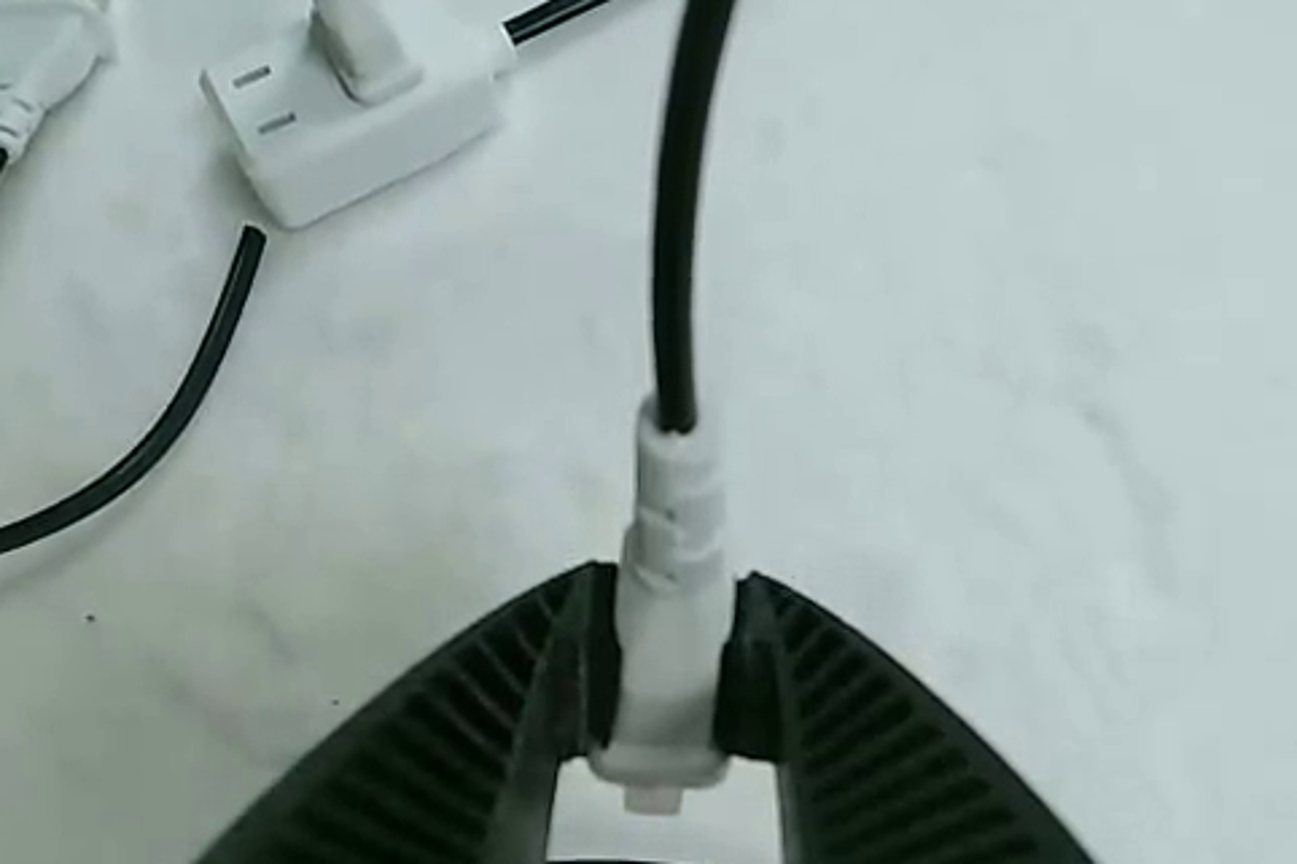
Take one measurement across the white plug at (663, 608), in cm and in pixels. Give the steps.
Actual size ≈ 1.2 cm
Opposite edges: (617, 602), (732, 619)
Size in pixels = √((732 - 617)² + (619 - 602)²) = 116 px
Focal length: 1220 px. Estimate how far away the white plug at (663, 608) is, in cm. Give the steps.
Distance from the camera = focal length × actual size / size in pixels = 1220 × 1.2 / 116 = 12.6 cm
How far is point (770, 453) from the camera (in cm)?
21.4
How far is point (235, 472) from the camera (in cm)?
22.1
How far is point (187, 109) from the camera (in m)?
0.25
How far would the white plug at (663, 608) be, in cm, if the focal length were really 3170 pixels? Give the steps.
Distance from the camera = focal length × actual size / size in pixels = 3170 × 1.2 / 116 = 32.8 cm
